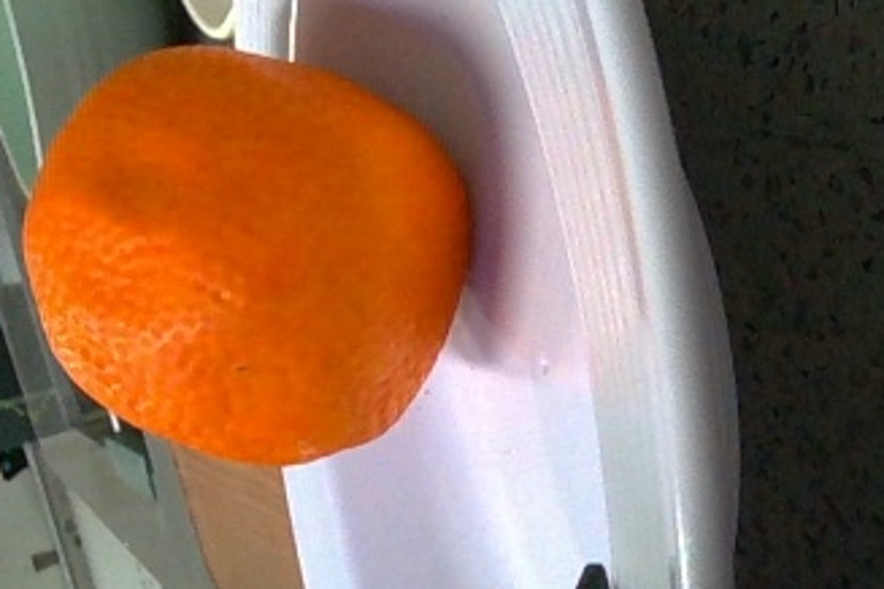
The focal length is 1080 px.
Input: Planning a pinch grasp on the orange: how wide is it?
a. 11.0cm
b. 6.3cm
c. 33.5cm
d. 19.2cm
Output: b
